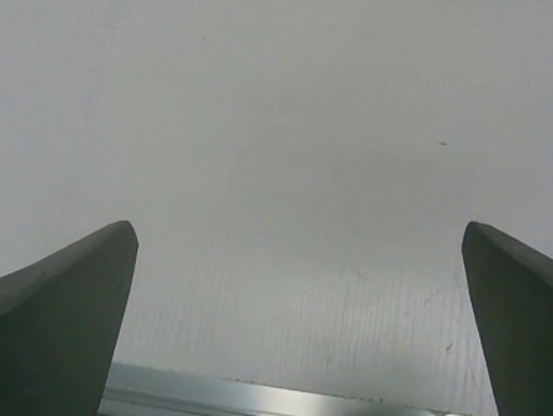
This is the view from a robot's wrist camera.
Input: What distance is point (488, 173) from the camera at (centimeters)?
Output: Approximately 40.3 cm.
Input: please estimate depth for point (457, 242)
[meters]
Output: Estimated at 0.396 m.
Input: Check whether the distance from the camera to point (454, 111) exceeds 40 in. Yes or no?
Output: no
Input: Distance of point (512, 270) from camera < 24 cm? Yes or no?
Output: yes
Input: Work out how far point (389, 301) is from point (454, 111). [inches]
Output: It's about 5.8 in.
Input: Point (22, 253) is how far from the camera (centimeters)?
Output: It's roughly 46.0 cm from the lens.
